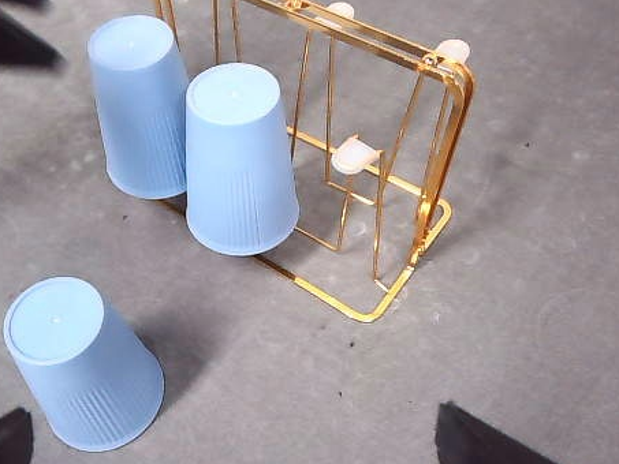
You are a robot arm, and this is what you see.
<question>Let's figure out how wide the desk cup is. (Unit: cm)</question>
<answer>It measures about 6.7 cm.</answer>
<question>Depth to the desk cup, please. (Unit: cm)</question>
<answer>Somewhere near 33.7 cm.</answer>
